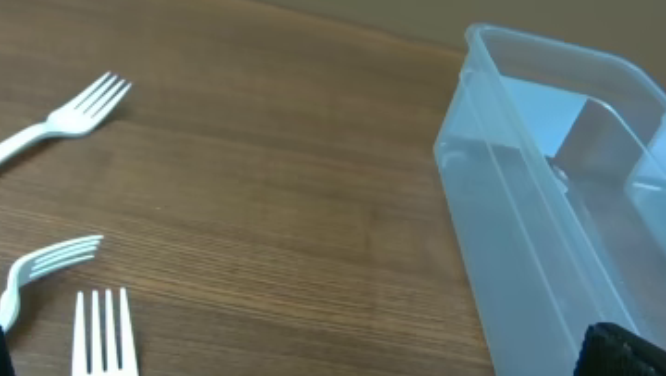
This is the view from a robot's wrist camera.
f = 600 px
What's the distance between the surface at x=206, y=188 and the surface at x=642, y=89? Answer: They're about 0.306 m apart.
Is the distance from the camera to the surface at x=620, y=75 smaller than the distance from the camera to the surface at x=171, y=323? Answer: no
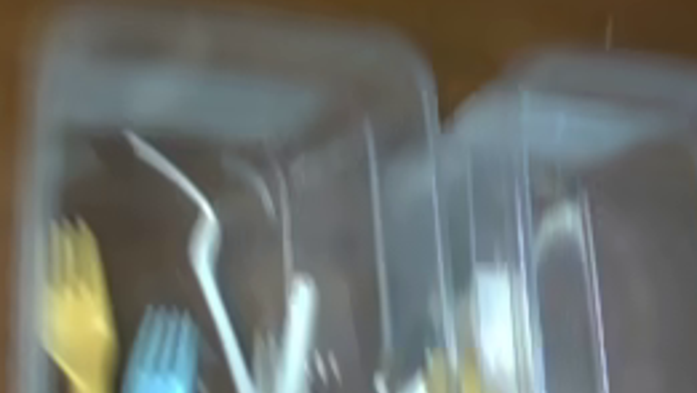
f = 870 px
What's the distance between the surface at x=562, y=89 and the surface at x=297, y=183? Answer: They're about 0.111 m apart.
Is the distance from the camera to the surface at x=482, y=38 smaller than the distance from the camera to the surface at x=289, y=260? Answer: no
